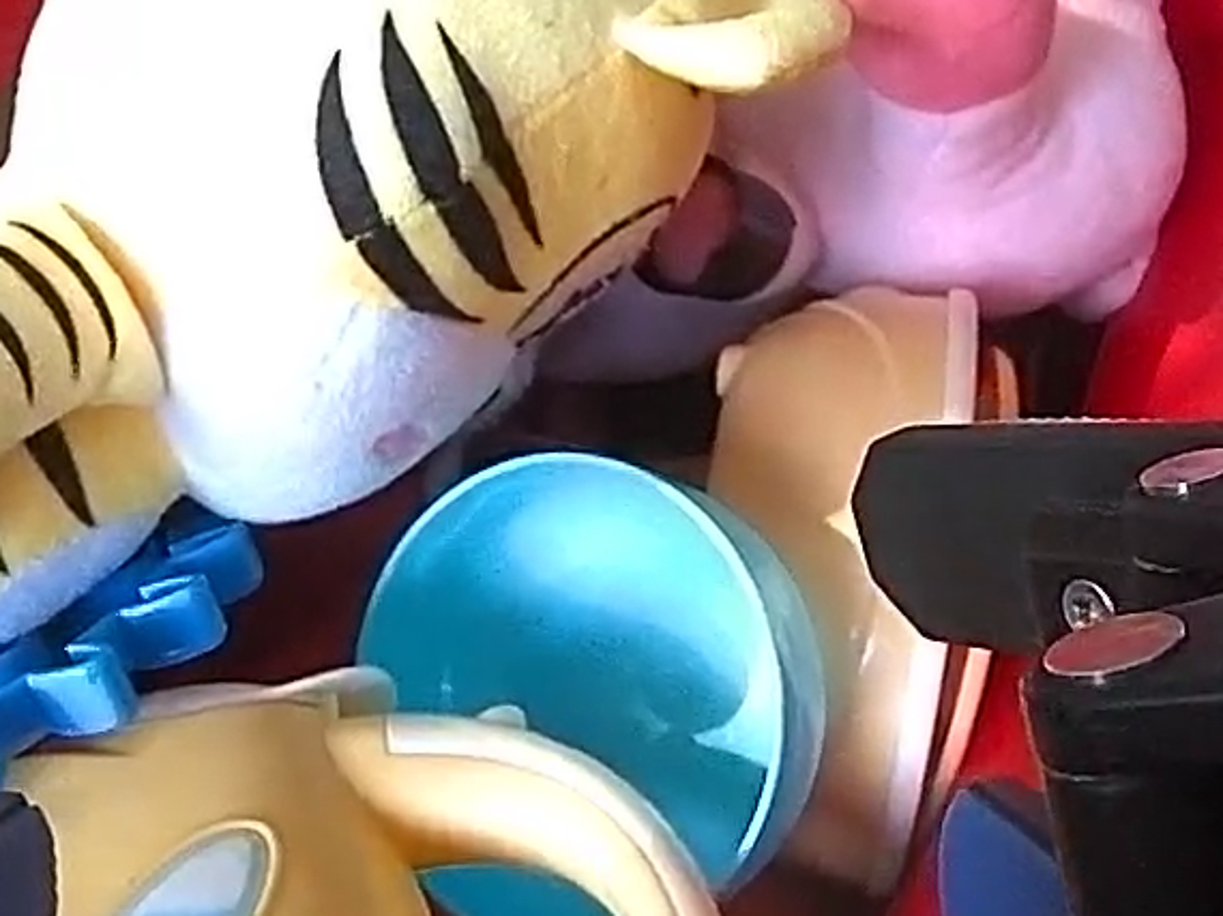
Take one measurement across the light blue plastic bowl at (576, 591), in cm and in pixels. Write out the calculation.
Actual size ≈ 6.9 cm
Opposite edges: (417, 521), (819, 756)
Size in the image = √((819 - 417)² + (756 - 521)²) = 466 px
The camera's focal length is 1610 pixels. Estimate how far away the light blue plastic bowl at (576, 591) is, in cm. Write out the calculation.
Distance from the camera = focal length × actual size / size in the image = 1610 × 6.9 / 466 = 23.8 cm
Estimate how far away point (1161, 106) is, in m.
0.291
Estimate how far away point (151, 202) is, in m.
0.190
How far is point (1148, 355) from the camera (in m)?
0.279
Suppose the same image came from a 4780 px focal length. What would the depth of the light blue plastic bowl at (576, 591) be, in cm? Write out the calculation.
Distance from the camera = focal length × actual size / size in the image = 4780 × 6.9 / 466 = 70.8 cm
